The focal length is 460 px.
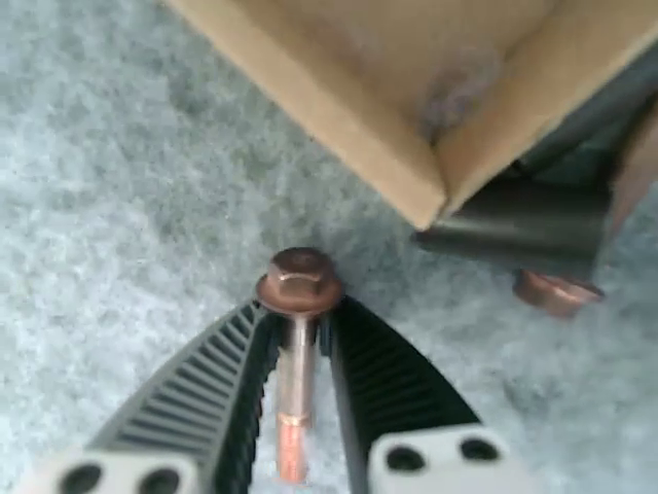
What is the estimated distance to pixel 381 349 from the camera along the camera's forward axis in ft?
0.336

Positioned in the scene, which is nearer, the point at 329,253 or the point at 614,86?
the point at 614,86

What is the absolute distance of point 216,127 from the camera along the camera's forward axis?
4.41 inches

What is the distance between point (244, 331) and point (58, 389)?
0.072 m

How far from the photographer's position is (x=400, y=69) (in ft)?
0.340

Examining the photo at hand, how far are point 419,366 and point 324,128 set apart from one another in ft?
0.173

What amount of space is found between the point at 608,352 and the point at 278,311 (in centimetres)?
9.2

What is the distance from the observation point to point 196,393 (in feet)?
0.297

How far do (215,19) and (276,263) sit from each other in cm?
5.6

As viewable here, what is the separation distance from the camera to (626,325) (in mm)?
125

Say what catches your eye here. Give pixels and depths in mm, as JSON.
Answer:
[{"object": "cardboard box", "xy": [339, 124], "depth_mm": 75}, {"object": "bolt", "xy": [296, 300], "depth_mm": 110}]

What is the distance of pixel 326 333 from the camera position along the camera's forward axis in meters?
0.113

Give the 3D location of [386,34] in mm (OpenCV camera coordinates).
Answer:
(13, -47, 101)

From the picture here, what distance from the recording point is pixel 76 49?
0.107m

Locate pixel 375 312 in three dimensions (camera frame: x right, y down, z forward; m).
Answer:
(0.014, 0.017, 0.128)

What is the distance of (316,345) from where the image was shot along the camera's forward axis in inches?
4.79

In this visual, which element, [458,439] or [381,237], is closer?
[458,439]

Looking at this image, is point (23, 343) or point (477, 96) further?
point (23, 343)
